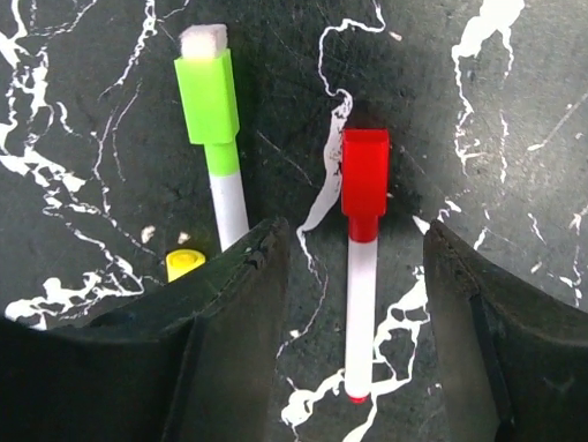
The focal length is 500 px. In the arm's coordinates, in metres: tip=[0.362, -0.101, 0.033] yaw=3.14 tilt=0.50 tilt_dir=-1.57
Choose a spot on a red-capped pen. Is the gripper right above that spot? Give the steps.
Red-capped pen: pixel (366, 141)
Where the gripper would land: (354, 228)
Gap right in the picture: about 0.003 m
Gap up in the picture: about 0.028 m
Picture right, in the arm's axes = (cos(yaw), sin(yaw)) = (cos(3.14), sin(3.14)) = (-1.000, 0.002)
Picture up, in the arm's axes = (-sin(yaw), cos(yaw)) = (-0.002, -1.000)
Move = gap right * picture right + gap up * picture up = 0.003 * (-1.000, 0.002) + 0.028 * (-0.002, -1.000) = (-0.003, -0.028) m
Target = tip + move = (0.362, -0.101) + (-0.003, -0.028) = (0.359, -0.129) m
Distance to move = sqrt((-0.003)^2 + (-0.028)^2) = 0.028 m
Lined up (within 0.02 m)? 0.028 >= 0.02, so no
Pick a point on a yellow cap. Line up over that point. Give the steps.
Yellow cap: pixel (179, 256)
Where the gripper would land: (354, 228)
Gap right in the picture: about -0.058 m
Gap up in the picture: about -0.015 m
Picture right, in the arm's axes = (cos(yaw), sin(yaw)) = (cos(3.14), sin(3.14)) = (-1.000, 0.002)
Picture up, in the arm's axes = (-sin(yaw), cos(yaw)) = (-0.002, -1.000)
Move = gap right * picture right + gap up * picture up = -0.058 * (-1.000, 0.002) + (-0.015) * (-0.002, -1.000) = (0.058, 0.015) m
Target = tip + move = (0.362, -0.101) + (0.058, 0.015) = (0.420, -0.086) m
Distance to move = sqrt(0.058^2 + 0.015^2) = 0.060 m
Lined up before moving (within 0.02 m)? 0.060 >= 0.02, so no
